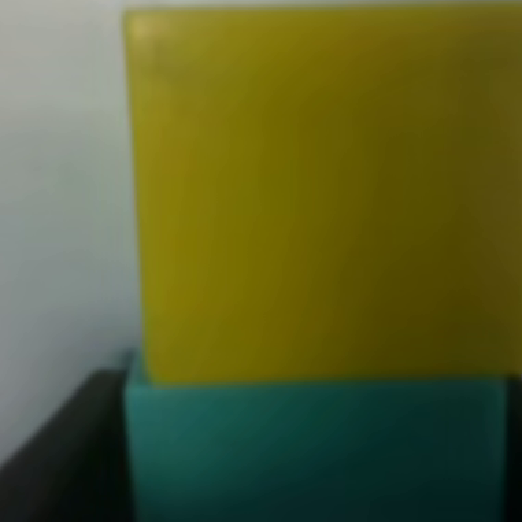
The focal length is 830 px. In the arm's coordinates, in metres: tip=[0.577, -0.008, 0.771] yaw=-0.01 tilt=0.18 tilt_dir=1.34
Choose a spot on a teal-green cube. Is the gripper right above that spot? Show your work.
Teal-green cube: at (313, 447)
Going straight down, the gripper lands at: (277, 402)
Offset right in the image ~ 0.002 m
Offset up in the image ~ 0.006 m, after correcting for the viewing angle (in raw pixels, the point is below the landing spot)
Image right, in the arm's axes = (cos(yaw), sin(yaw)) = (cos(-0.01), sin(-0.01)) = (1.000, -0.010)
Image up, in the arm's axes = (-sin(yaw), cos(yaw)) = (0.010, 1.000)
Move = offset right * image right + offset up * image up = 0.002 * (1.000, -0.010) + 0.006 * (0.010, 1.000) = (0.002, 0.006) m
New position = tip + move = (0.577, -0.008) + (0.002, 0.006) = (0.579, -0.002) m
Distance to move = sqrt(0.002**2 + 0.006**2) = 0.006 m
Lined up (within 0.02 m)? 0.006 < 0.02, so yes
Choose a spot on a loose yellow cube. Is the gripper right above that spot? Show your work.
Loose yellow cube: at (333, 187)
Going straight down, the gripper lands at: (277, 402)
Offset right in the image ~ 0.004 m
Offset up in the image ~ 0.036 m
Image right, in the arm's axes = (cos(yaw), sin(yaw)) = (cos(-0.01), sin(-0.01)) = (1.000, -0.010)
Image up, in the arm's axes = (-sin(yaw), cos(yaw)) = (0.010, 1.000)
Move = offset right * image right + offset up * image up = 0.004 * (1.000, -0.010) + 0.036 * (0.010, 1.000) = (0.004, 0.036) m
New position = tip + move = (0.577, -0.008) + (0.004, 0.036) = (0.581, 0.028) m
Distance to move = sqrt(0.004**2 + 0.036**2) = 0.036 m
Lined up (within 0.02 m)? 0.036 >= 0.02, so no
